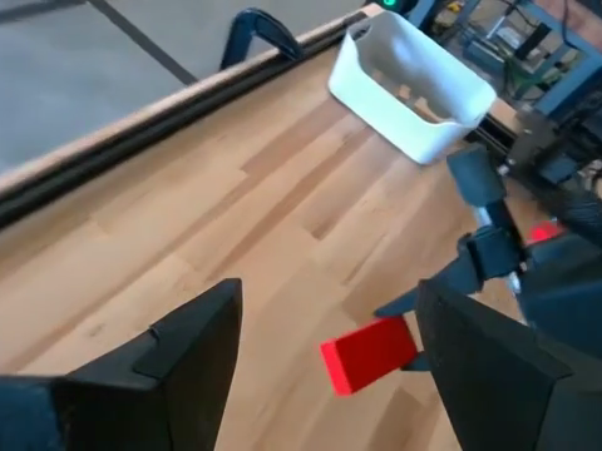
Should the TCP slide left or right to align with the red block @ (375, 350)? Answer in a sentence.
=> The lateral correction needed for the red block @ (375, 350) is to the right.
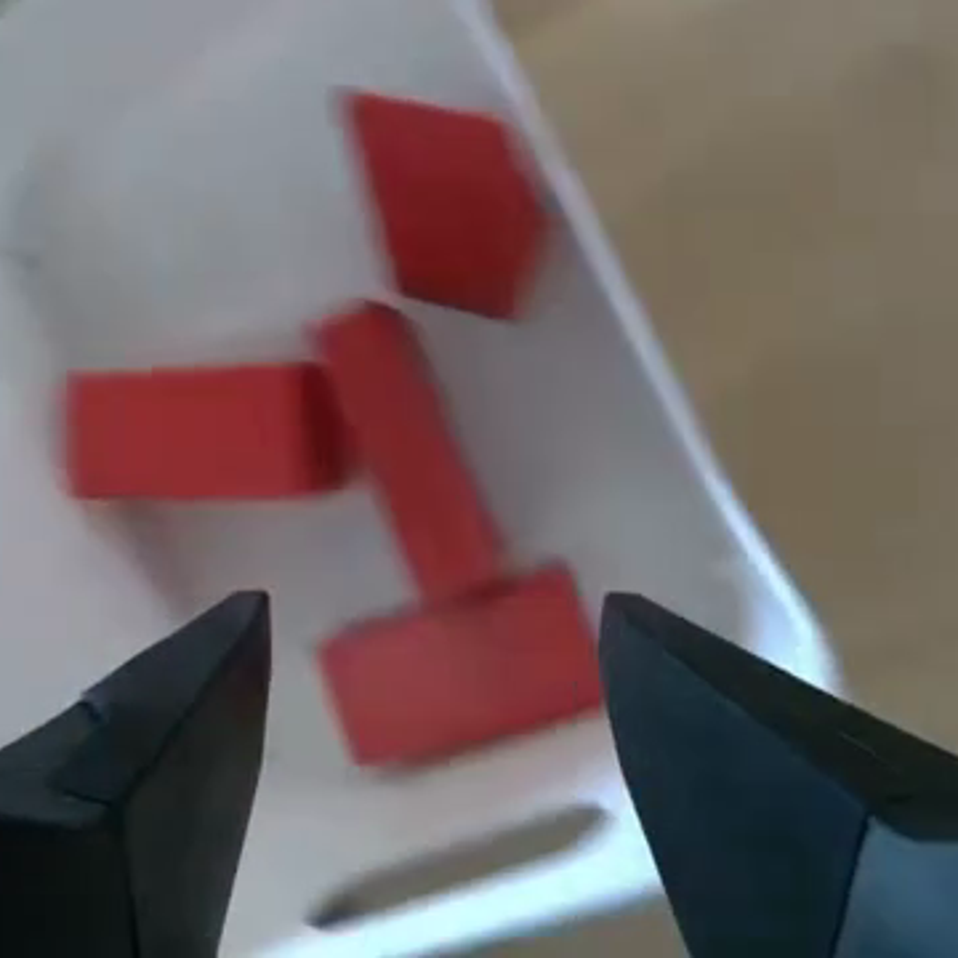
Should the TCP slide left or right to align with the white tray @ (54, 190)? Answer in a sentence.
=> The lateral correction needed for the white tray @ (54, 190) is to the left.
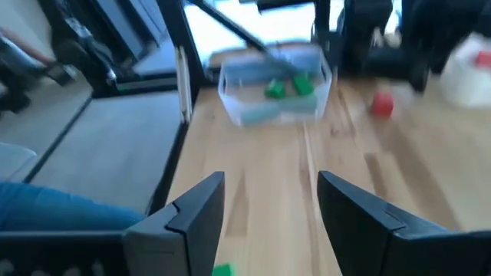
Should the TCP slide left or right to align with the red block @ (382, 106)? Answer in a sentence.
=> The lateral correction needed for the red block @ (382, 106) is to the right.
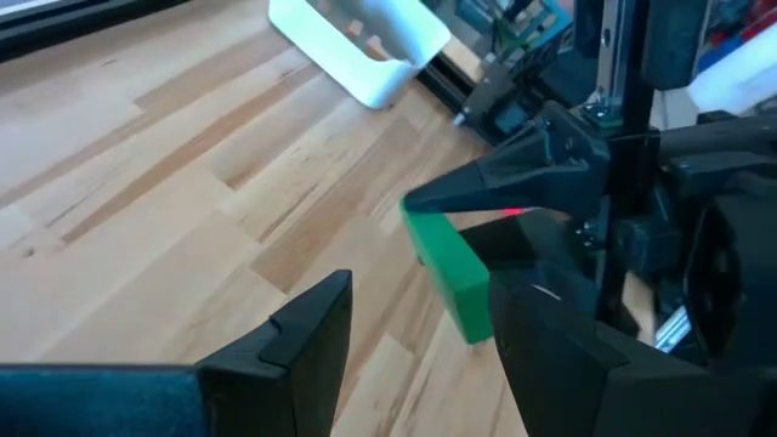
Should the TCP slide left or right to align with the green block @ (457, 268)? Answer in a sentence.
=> The lateral correction needed for the green block @ (457, 268) is to the right.
